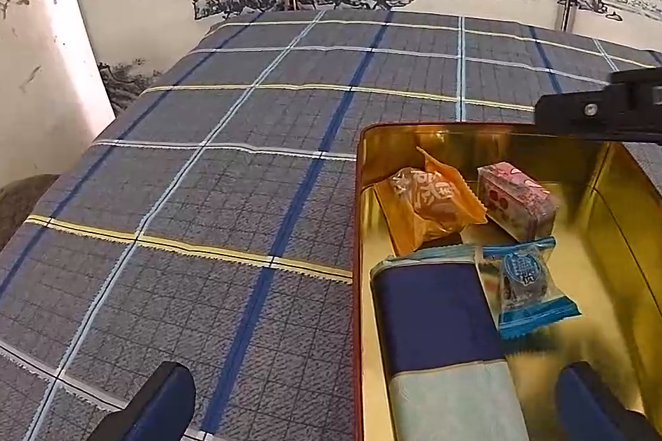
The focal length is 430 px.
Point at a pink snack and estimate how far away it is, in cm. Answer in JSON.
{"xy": [519, 197], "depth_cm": 23.5}
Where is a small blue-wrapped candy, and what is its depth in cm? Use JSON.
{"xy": [528, 284], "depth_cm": 20.8}
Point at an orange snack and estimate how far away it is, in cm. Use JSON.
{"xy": [432, 200], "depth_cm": 23.6}
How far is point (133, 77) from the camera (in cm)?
79.9
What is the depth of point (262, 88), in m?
0.404
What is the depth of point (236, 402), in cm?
18.7
